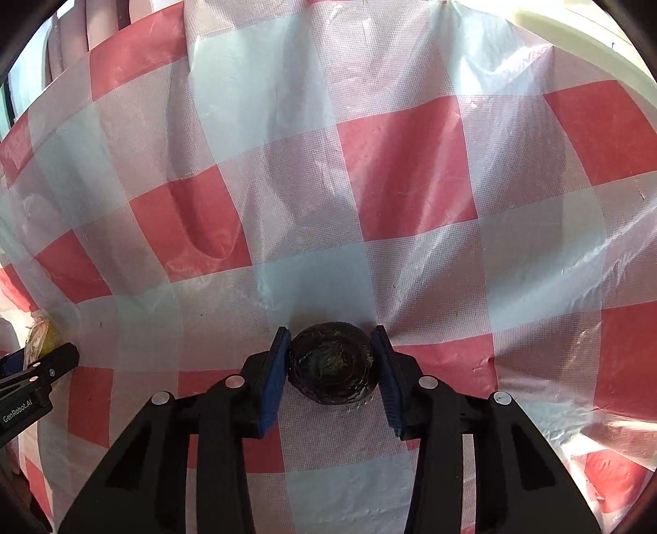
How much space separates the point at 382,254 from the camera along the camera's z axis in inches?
4.72

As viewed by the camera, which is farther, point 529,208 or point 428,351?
point 428,351

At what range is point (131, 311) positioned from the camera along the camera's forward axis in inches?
5.20

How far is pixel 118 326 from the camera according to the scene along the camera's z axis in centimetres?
12.8

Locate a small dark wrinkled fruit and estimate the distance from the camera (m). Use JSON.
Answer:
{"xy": [331, 366], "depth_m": 0.096}

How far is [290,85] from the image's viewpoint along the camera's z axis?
0.269ft

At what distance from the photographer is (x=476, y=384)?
0.344 ft

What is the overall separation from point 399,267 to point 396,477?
100 millimetres

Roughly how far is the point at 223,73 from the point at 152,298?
0.440 feet

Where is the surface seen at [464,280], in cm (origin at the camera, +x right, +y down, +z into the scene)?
(5.8, 0.3, 9.9)

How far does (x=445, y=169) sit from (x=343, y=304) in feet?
0.269

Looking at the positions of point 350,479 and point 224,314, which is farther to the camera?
point 224,314

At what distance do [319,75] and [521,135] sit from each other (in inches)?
3.50

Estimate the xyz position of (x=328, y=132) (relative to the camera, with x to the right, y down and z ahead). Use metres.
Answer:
(-0.001, -0.061, 0.098)

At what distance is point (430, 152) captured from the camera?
9.7cm

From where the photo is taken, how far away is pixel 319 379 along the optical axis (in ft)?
0.311

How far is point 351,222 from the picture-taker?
0.394 feet
